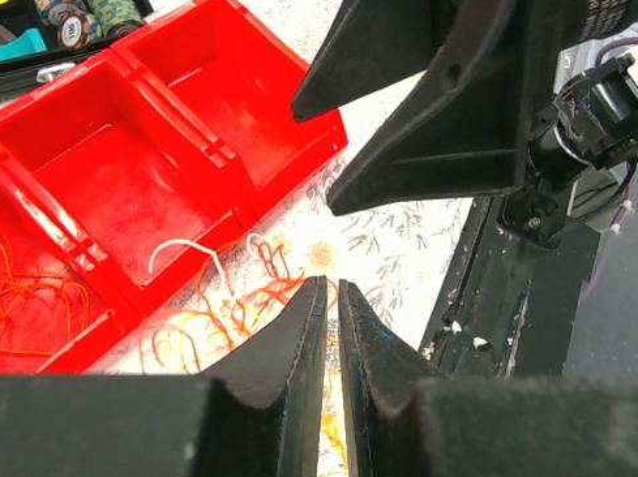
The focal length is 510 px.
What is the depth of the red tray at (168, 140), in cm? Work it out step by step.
Real size ~ 18.2 cm
Opposite edges: (59, 78), (186, 282)
Size in pixels = sqrt((186 - 59)**2 + (282 - 78)**2) = 240 px
Depth = focal length * real size / size in pixels = 510 * 18.2 / 240 = 38.7 cm
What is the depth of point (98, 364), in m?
0.39
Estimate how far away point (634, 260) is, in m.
0.56
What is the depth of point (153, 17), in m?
0.42
